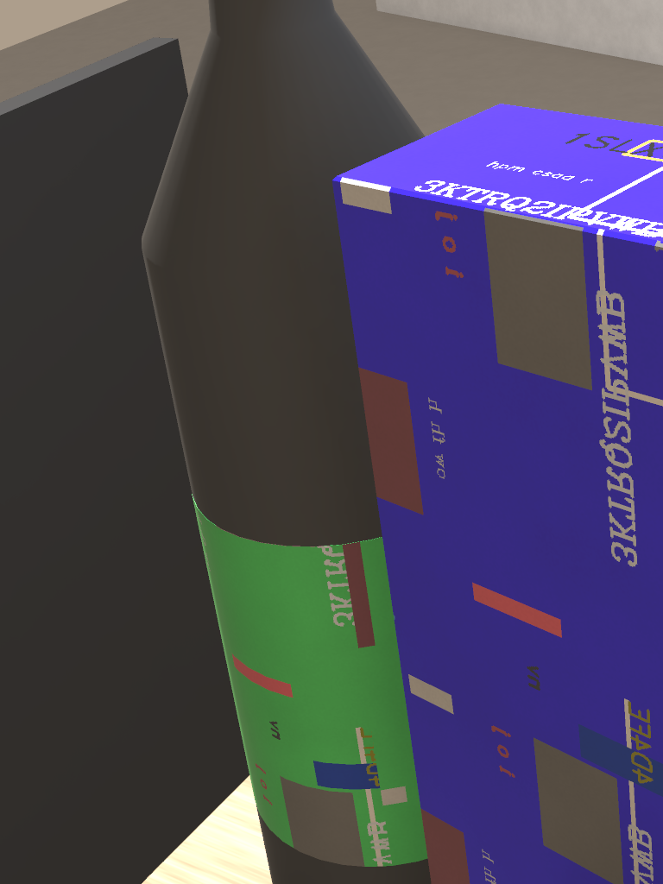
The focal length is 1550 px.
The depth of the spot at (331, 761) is 45.2 centimeters.
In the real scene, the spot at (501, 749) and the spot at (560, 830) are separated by 2.4 centimeters, point to point.
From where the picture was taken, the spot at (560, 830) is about 37.8 centimeters away.
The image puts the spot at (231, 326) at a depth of 39.0 centimeters.
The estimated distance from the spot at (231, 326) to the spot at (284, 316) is 1.5 centimeters.
